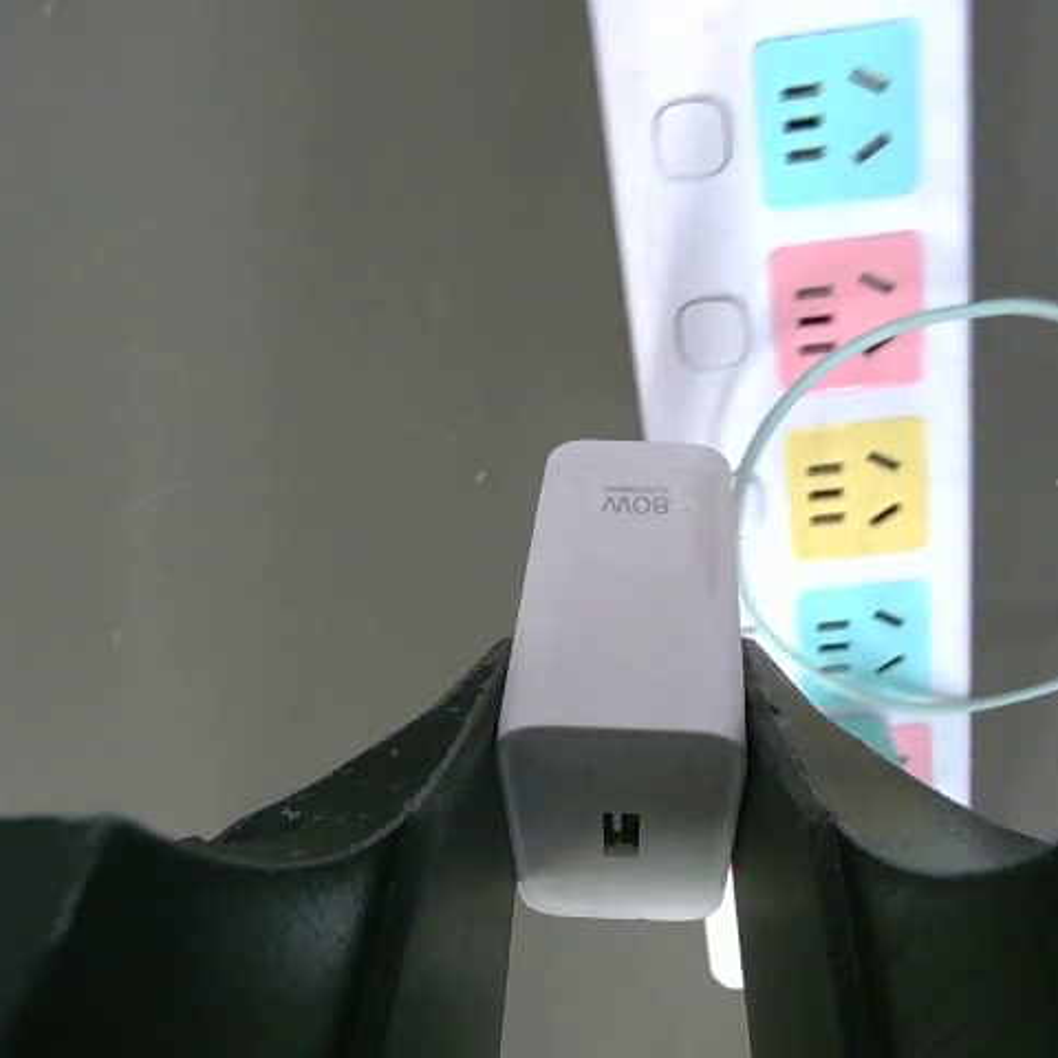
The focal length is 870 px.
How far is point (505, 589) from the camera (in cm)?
25.5
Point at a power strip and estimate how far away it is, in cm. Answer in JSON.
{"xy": [790, 137], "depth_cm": 18.5}
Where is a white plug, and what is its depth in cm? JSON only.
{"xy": [622, 754], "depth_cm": 10.7}
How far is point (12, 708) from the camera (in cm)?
27.3
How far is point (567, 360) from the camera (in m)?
0.232
